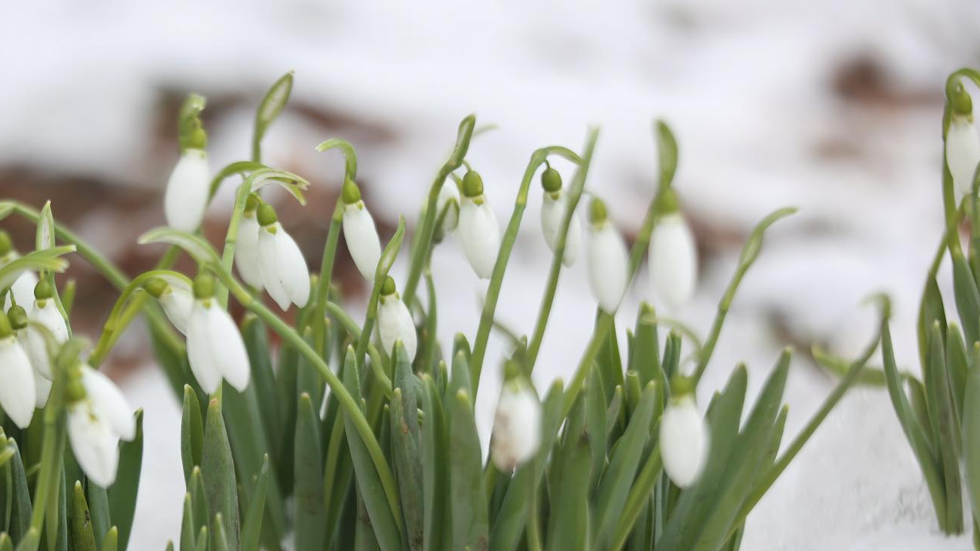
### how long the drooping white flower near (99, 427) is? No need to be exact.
23 millimetres

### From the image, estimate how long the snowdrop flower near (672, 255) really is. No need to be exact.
25 millimetres

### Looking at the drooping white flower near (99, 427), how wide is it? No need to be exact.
13 millimetres

